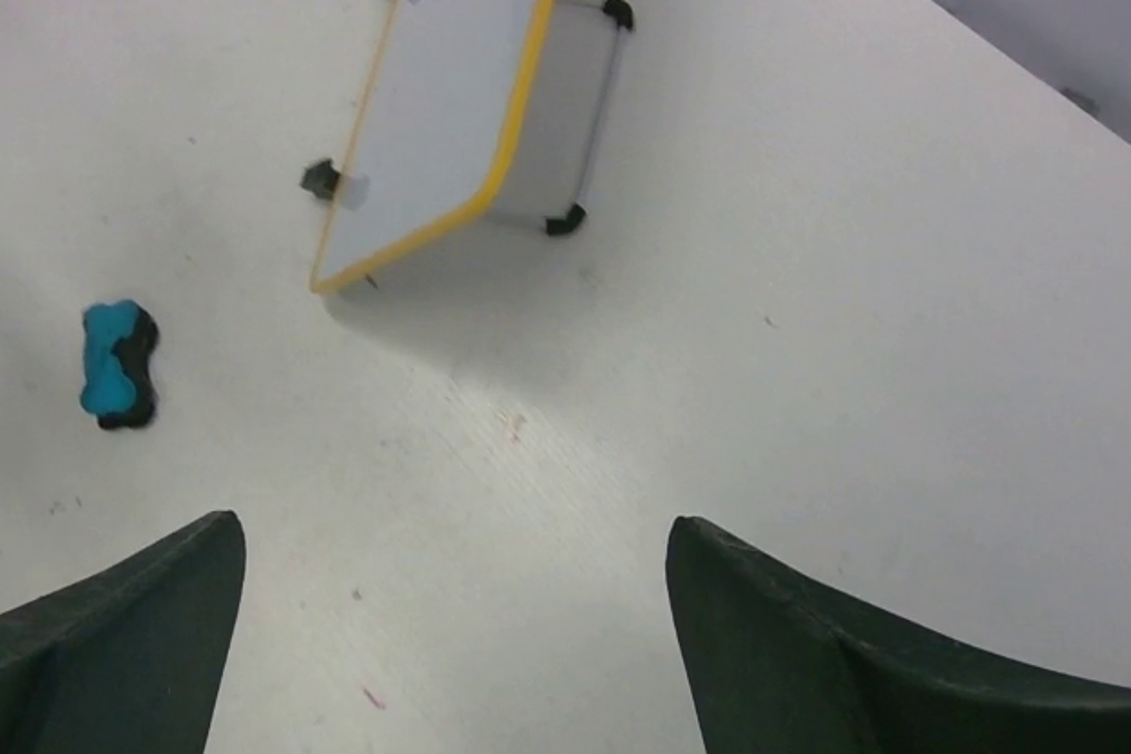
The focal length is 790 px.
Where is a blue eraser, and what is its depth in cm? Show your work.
Pixel: (120, 325)
Edge pixels: (116, 429), (120, 302)
Size in the image = √((120 − 116)² + (429 − 302)²) = 127 px
Real size ≈ 7.7 cm
Depth = focal length × real size / size in the image = 790 × 7.7 / 127 = 47.9 cm
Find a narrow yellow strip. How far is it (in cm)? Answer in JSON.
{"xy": [472, 209], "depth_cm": 29.3}
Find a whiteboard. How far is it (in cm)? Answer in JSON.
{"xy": [455, 64], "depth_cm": 35.1}
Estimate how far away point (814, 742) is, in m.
0.089
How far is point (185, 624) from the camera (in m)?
0.118
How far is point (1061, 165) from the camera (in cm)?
42.4
